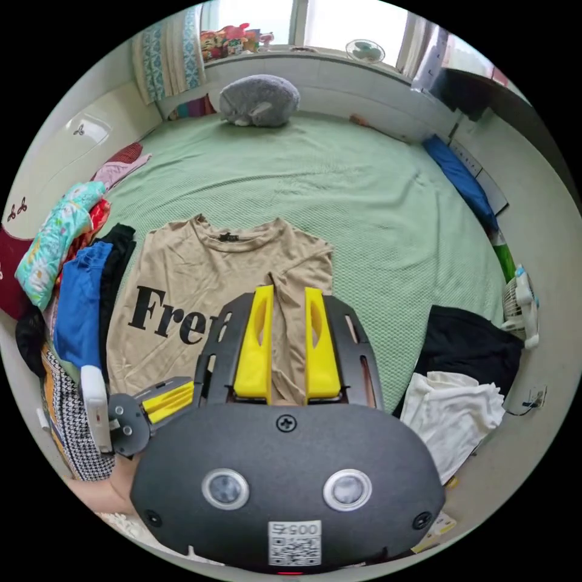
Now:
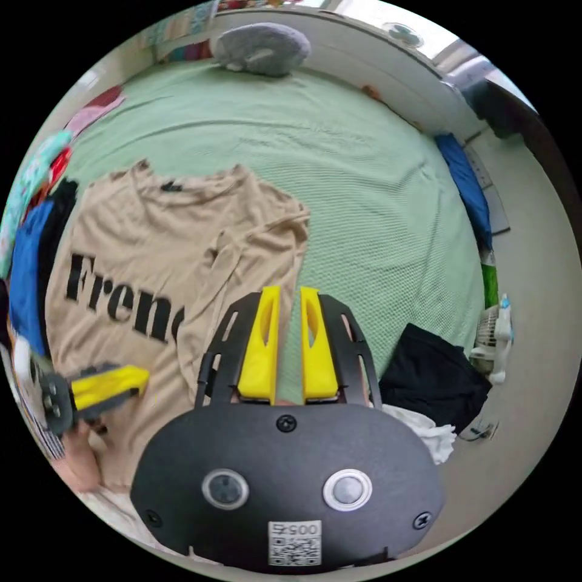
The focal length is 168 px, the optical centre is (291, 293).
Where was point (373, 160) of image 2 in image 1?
[375, 186]
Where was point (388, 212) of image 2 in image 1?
[396, 225]
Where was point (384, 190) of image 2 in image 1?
[389, 208]
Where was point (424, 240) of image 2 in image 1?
[431, 239]
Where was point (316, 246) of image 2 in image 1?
[349, 261]
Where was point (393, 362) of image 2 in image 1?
[427, 337]
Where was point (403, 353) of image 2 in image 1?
[433, 328]
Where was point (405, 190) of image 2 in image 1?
[406, 203]
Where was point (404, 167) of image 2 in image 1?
[401, 182]
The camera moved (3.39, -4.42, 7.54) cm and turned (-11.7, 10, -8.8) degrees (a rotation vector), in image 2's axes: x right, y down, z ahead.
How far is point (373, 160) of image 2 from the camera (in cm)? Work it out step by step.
In image 1: (375, 186)
Lens distortion: too large to triangulate
Depth by eye: about 29.7 cm
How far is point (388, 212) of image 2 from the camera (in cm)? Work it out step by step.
In image 1: (396, 225)
Lens distortion: too large to triangulate
Depth by eye: about 27.3 cm
